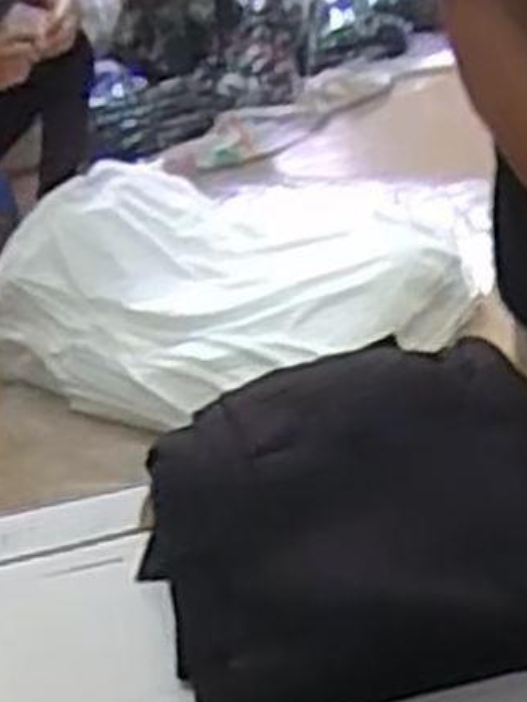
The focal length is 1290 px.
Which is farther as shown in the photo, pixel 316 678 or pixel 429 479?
pixel 429 479

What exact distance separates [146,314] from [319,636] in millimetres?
1565

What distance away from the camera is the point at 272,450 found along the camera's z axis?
2.889ft

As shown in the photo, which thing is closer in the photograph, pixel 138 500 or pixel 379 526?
pixel 379 526

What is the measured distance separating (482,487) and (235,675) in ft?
0.65

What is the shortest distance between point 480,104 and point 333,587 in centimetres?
36.5

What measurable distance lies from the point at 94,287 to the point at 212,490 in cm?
143.7

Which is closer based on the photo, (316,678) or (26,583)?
(316,678)

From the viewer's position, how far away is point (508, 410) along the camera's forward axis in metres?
0.85

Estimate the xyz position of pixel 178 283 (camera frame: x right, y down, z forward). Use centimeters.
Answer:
(-14.7, -11.4, 231.9)

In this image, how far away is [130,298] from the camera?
228.1cm

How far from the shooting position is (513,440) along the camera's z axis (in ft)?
2.71

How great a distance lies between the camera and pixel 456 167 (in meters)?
2.89

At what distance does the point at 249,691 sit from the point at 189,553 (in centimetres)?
12.8

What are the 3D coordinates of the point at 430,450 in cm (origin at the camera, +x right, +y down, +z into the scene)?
(11.1, 6.6, 85.0)

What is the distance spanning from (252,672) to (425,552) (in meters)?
0.13

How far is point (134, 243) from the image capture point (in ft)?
7.66

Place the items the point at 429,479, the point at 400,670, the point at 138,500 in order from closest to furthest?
the point at 400,670 → the point at 429,479 → the point at 138,500

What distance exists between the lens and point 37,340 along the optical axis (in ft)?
7.75

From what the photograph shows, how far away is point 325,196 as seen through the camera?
2.49 m

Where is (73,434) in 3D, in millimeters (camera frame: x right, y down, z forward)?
(-336, 150, 2323)

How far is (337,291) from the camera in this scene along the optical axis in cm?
214.8

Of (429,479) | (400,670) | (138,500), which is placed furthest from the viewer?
(138,500)
